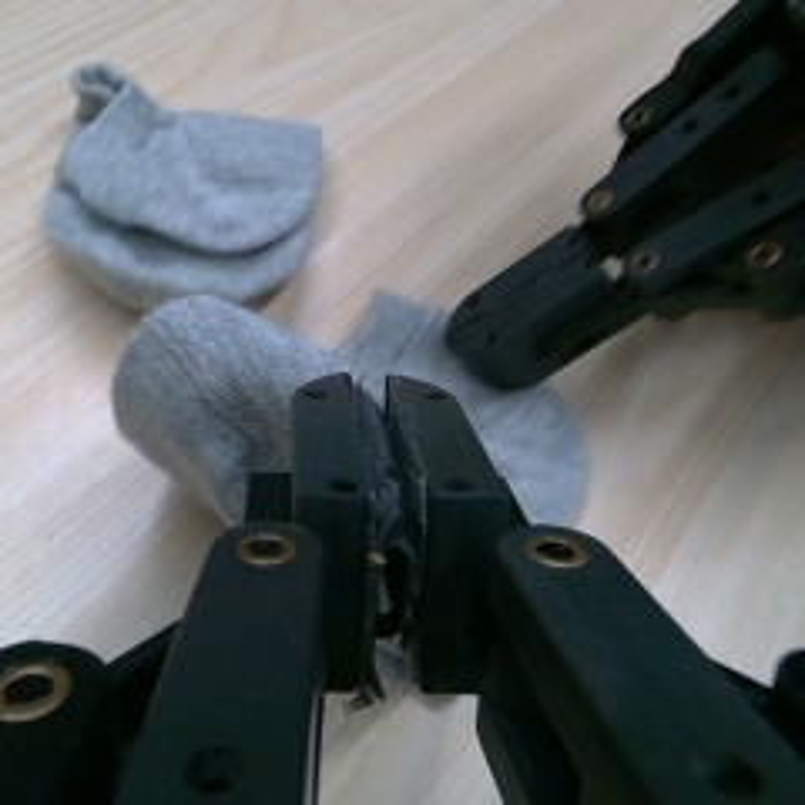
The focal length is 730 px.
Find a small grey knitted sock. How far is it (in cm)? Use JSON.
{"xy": [186, 186], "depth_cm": 20.6}
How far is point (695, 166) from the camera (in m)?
0.16
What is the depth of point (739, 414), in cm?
19.8
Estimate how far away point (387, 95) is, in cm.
26.4
